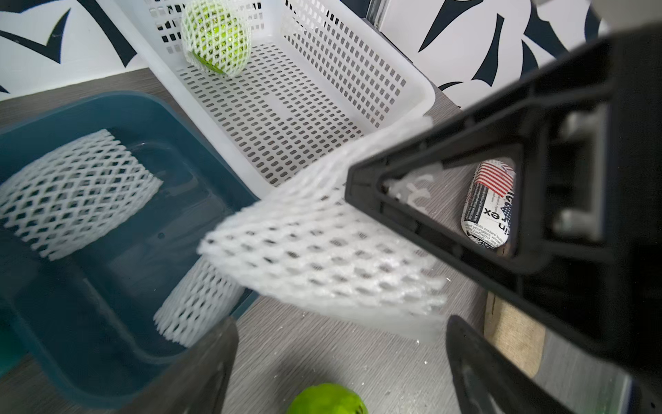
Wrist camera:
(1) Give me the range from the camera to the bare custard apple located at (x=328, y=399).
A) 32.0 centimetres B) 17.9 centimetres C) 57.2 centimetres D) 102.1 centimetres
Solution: B)
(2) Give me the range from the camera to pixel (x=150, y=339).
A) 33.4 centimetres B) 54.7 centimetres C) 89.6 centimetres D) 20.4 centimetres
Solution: D)
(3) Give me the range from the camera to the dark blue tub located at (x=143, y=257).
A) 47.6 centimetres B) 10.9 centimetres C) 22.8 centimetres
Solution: C)
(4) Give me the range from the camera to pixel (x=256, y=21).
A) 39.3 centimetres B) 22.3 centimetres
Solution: A)
